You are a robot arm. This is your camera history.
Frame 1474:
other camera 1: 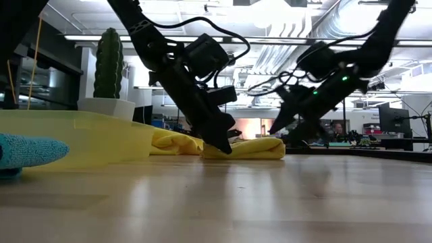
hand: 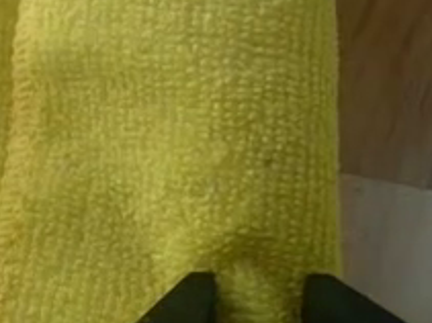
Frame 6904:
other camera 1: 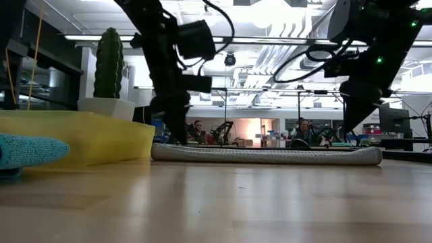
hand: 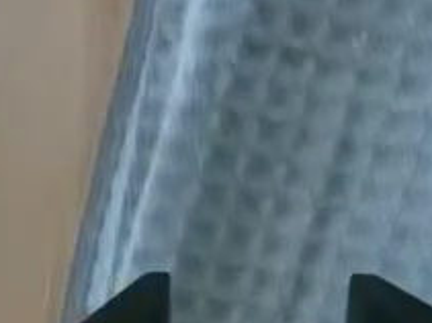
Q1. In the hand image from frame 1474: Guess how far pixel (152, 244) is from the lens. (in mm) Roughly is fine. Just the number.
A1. 117

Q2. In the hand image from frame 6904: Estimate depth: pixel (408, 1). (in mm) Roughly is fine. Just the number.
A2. 126

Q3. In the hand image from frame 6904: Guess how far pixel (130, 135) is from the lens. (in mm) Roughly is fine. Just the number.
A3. 136

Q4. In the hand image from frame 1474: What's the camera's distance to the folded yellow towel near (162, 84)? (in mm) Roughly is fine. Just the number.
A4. 120

